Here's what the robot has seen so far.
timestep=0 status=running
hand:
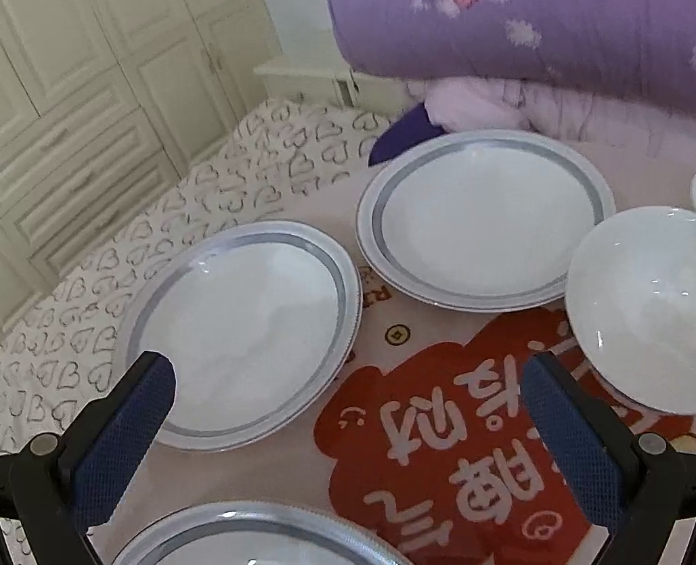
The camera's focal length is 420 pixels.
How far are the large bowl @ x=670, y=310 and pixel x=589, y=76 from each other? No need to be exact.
38 cm
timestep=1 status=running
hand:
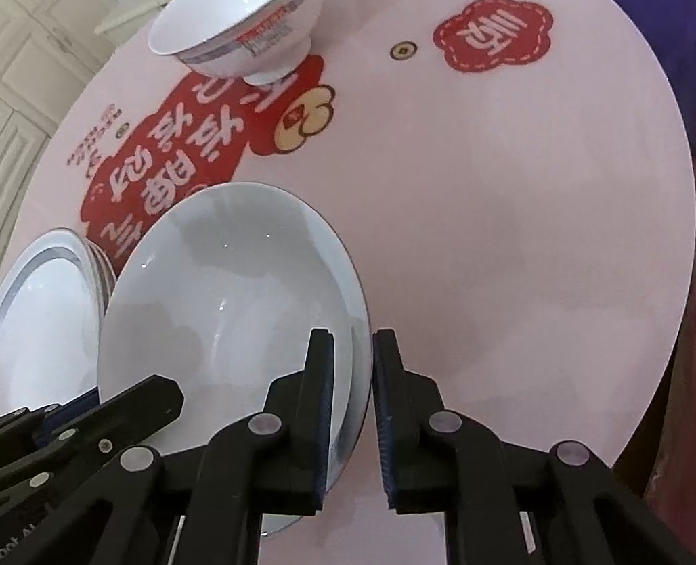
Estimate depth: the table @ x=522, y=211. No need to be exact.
16 cm
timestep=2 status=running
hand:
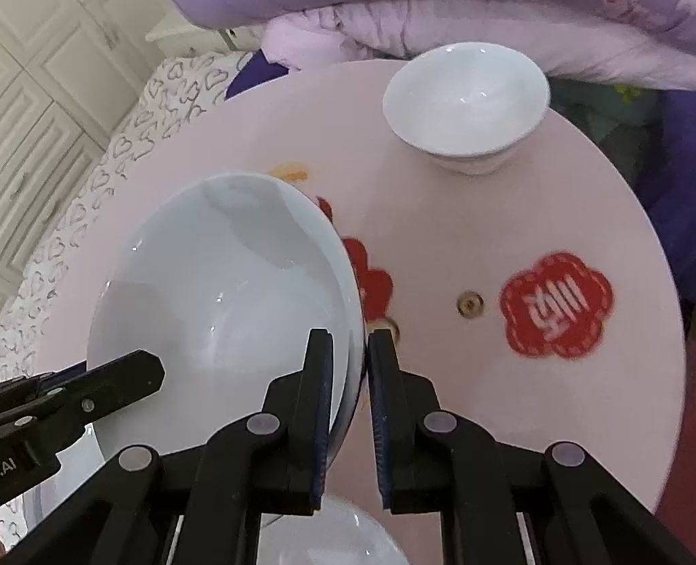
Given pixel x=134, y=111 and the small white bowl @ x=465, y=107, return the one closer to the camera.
The small white bowl @ x=465, y=107
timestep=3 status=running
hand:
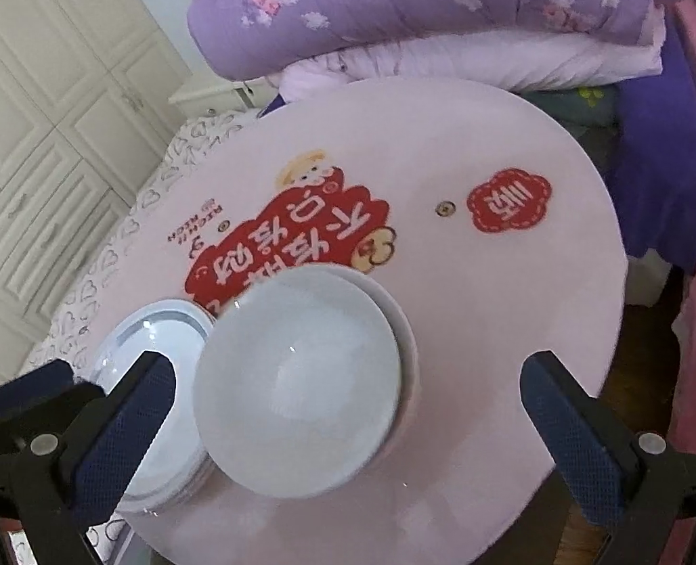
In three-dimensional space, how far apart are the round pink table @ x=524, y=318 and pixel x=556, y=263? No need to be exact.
5 cm
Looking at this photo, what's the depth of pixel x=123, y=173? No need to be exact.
175 cm
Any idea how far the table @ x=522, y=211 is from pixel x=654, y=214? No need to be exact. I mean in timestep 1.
6 cm
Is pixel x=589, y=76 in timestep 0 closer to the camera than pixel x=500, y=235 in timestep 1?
No
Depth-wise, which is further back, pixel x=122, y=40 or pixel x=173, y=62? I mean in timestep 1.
Pixel x=122, y=40
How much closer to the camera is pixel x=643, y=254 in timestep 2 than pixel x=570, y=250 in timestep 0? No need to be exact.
5 cm
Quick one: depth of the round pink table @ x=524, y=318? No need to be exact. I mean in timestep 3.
26 cm
